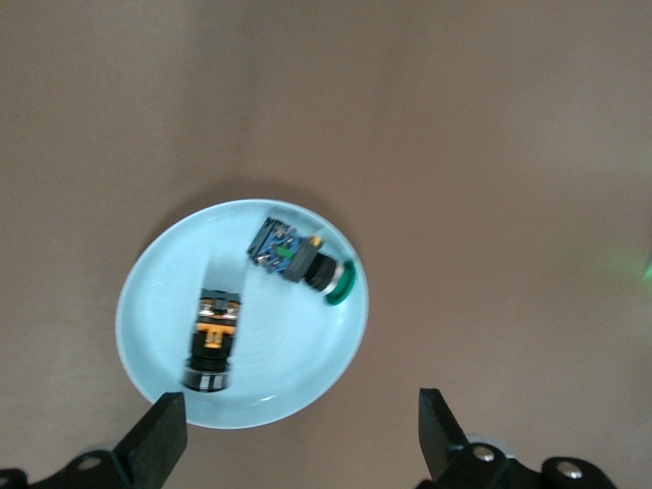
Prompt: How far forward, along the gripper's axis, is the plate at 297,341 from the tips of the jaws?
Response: 16.9 cm

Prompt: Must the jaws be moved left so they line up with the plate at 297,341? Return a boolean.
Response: true

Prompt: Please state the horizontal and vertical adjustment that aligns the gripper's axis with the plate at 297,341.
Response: left by 1.7 cm, down by 3.2 cm

